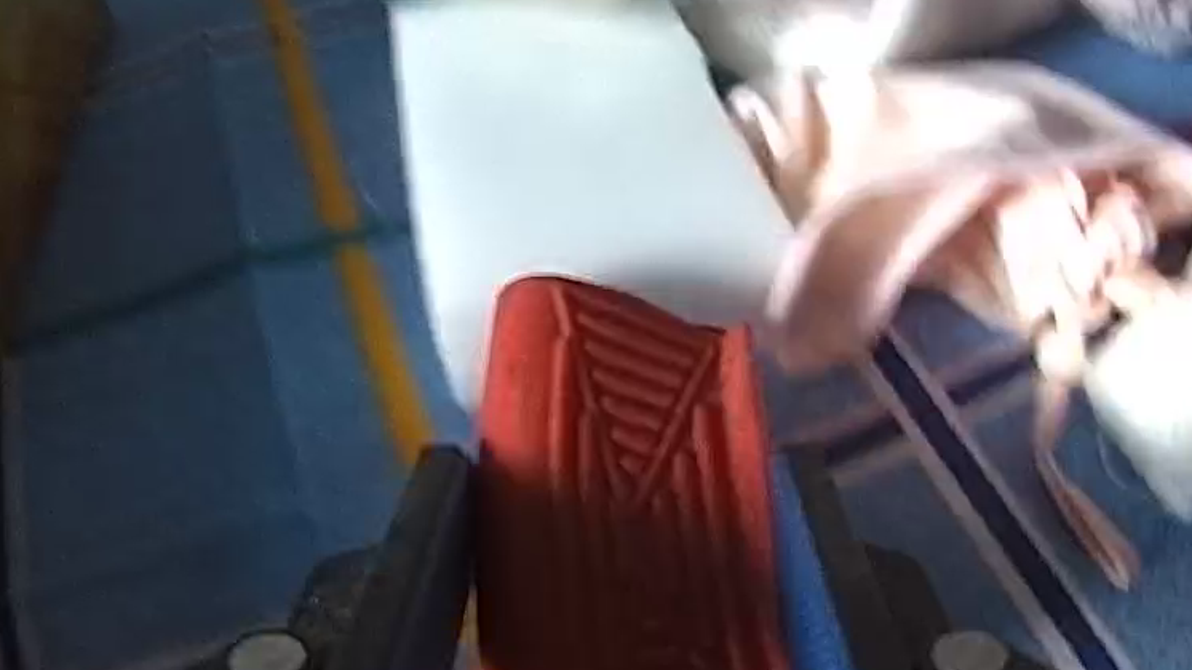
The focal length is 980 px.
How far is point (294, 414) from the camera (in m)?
0.156
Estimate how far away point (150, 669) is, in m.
0.123
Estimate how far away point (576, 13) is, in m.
0.189
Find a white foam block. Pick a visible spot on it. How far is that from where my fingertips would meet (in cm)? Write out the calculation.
Where the fingertips would meet: at (615, 481), depth ≈ 13.1 cm
White foam block: at (569, 139), depth ≈ 16.5 cm
Ahead = object depth - fingertip depth = 16.5 - 13.1 = 3.4 cm
Right of the fingertips ≈ -0.8 cm
Down from the fingertips ≈ -4.9 cm
Distance = sqrt(ahead^2 + right^2 + down^2) = sqrt(3.4^2 + (-0.8)^2 + (-4.9)^2) = 6.0 cm
